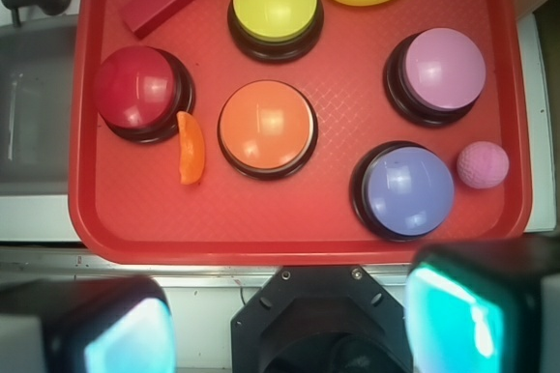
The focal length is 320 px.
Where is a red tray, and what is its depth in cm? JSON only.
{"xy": [133, 215], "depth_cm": 28.3}
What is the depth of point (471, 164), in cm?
26.8
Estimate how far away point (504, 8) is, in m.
0.29
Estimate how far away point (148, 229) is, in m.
0.28
